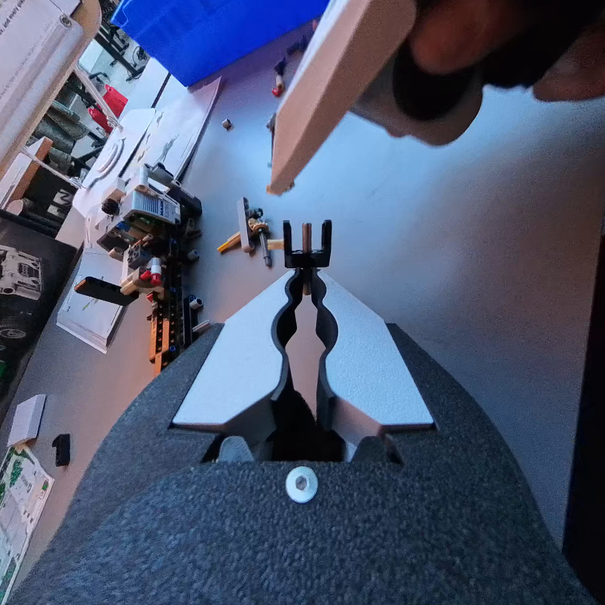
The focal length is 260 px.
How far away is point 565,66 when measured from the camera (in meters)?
0.097

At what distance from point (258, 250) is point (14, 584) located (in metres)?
0.373

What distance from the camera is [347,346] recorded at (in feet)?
0.283

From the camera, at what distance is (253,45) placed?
0.336 m

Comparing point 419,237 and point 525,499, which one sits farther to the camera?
point 419,237

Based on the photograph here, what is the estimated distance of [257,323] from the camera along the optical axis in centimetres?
9.7

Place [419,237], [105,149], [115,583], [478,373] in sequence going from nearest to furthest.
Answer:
[115,583]
[478,373]
[419,237]
[105,149]

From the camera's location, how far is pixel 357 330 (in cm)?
9.3

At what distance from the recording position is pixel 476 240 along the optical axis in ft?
0.448

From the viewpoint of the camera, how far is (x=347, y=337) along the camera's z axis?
3.56 inches

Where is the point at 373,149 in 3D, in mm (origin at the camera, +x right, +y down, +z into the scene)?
(52, -112, 191)

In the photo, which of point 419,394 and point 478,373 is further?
point 478,373

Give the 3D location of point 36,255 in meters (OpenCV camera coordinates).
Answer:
(-0.402, -0.072, 0.405)

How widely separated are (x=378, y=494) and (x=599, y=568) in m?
0.107

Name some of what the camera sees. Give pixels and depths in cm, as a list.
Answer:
- blue bin (213, 25): 32.0 cm

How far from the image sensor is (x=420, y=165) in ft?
0.548

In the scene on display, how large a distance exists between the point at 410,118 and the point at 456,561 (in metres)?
0.115

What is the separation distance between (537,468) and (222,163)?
1.129ft
